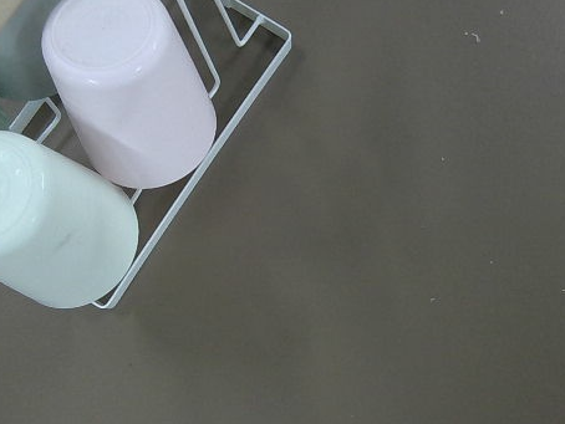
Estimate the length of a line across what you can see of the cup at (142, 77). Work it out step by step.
Real span ≈ 6.2 cm
Endpoints: (68, 111), (190, 56)
Span in the image = √((190 - 68)² + (111 - 56)²) = 134 px
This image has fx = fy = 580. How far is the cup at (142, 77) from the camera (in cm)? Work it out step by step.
Depth = focal length · real span / span in the image = 580 · 6.2 / 134 = 26.8 cm
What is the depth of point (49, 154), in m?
0.25
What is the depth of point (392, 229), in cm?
38.8
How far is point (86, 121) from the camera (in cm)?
26.6
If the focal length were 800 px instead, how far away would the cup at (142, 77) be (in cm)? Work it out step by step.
Depth = focal length · real span / span in the image = 800 · 6.2 / 134 = 37.0 cm
